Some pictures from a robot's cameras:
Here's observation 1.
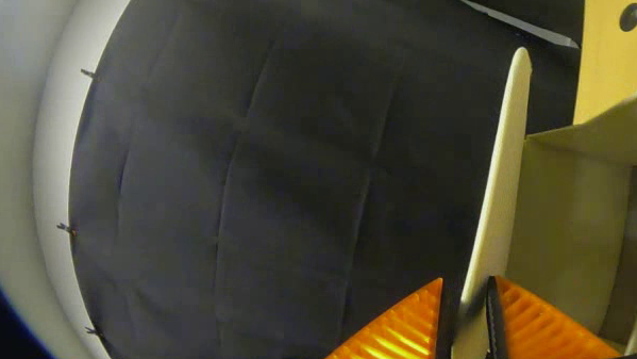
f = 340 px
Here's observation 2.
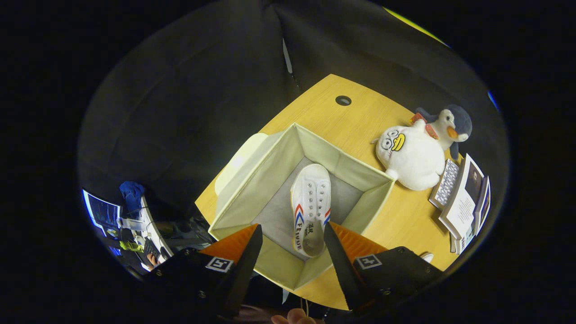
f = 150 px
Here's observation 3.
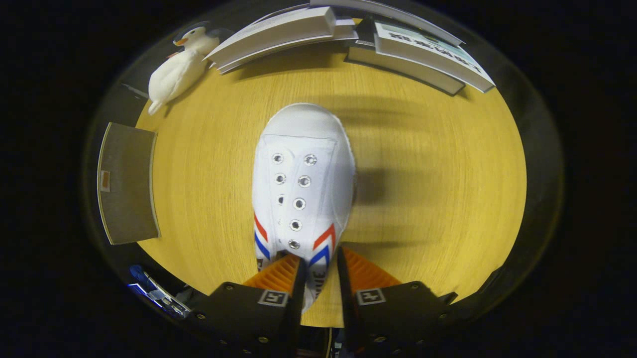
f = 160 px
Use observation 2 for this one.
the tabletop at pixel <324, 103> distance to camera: 46 cm
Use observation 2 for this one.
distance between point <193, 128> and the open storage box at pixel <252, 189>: 64 cm
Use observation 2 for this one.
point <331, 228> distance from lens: 13 cm
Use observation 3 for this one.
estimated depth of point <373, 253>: 14 cm
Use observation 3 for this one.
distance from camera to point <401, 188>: 15 cm
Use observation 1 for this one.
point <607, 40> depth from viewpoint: 45 cm
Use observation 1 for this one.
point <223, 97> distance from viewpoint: 85 cm
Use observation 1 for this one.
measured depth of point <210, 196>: 87 cm
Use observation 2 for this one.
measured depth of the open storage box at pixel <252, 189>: 24 cm
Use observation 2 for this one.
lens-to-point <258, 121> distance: 92 cm
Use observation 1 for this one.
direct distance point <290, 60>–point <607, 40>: 75 cm
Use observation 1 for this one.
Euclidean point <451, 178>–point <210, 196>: 63 cm
